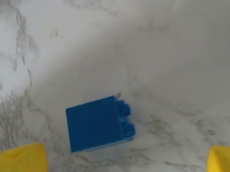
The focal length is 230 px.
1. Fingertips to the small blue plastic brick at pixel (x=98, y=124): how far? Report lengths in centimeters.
7.1 cm.
